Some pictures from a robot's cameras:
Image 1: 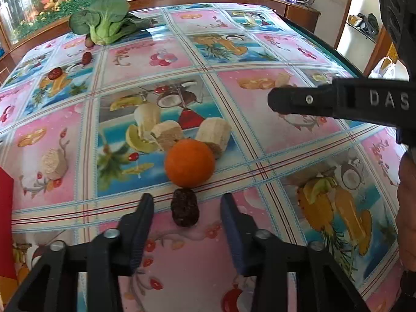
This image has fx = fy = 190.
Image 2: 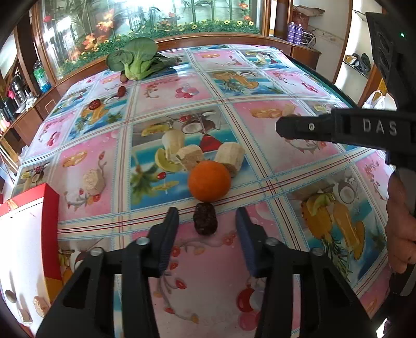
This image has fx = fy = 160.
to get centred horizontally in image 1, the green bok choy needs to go right.
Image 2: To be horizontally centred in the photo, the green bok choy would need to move right.
